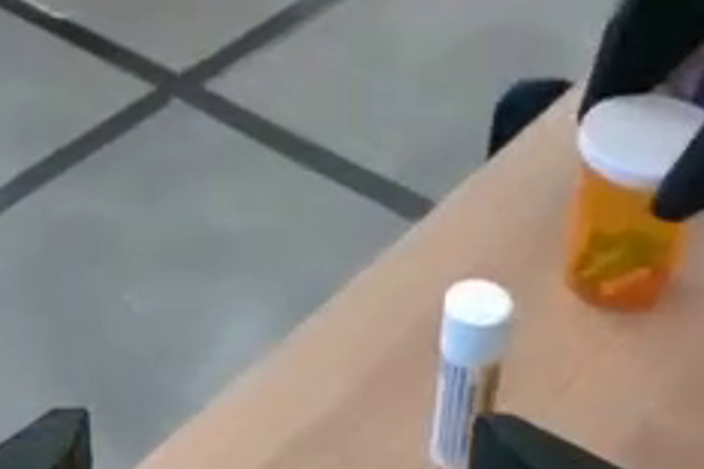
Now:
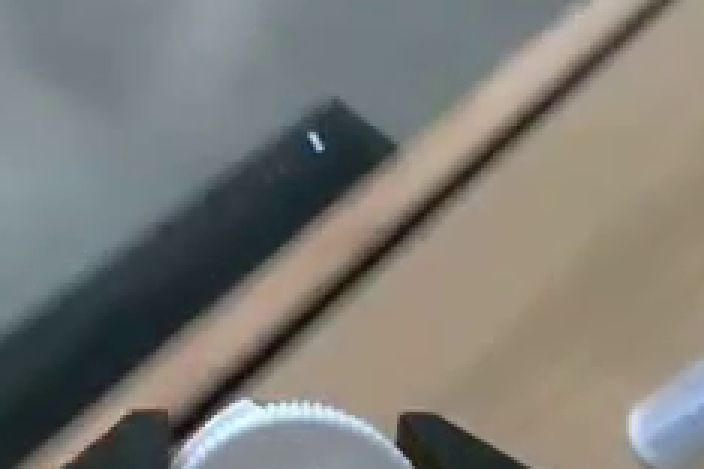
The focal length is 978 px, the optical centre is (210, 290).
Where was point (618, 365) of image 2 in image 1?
[423, 413]
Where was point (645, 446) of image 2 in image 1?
[437, 456]
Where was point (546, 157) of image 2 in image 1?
[365, 292]
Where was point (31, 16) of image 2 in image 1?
[65, 369]
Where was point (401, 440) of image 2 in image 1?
on the gripper
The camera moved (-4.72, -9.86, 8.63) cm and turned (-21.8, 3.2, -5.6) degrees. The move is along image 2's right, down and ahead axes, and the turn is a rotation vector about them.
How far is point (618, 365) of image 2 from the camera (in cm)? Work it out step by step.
Same point in image 1: (423, 413)
Lens distortion: small
Without the rotation = (423, 413) rotated by (21.8, -3.2, 5.6) degrees = (375, 54)
Shift in y = 54 − 365 = -311 px
Pixels from centre = 54 − 290 = -236 px
Depth = (focal length × move down − pixels from centre × move ahead) / shift = (978 × (-9.86) − (-236) × 8.63) / (-311) = (-9643.08 − (-2036.68)) / (-311) = -7606.4 / (-311) = 24.5 cm
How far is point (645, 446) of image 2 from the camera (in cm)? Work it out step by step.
Same point in image 1: (437, 456)
Lens distortion: small
Without the rotation = (437, 456) rotated by (21.8, -3.2, 5.6) degrees = (382, 99)
Shift in y = 99 − 446 = -347 px
Pixels from centre = 99 − 290 = -191 px
Depth = (focal length × move down − pixels from centre × move ahead) / shift = (978 × (-9.86) − (-191) × 8.63) / (-347) = (-9643.08 − (-1648.33)) / (-347) = -7994.75 / (-347) = 23.0 cm
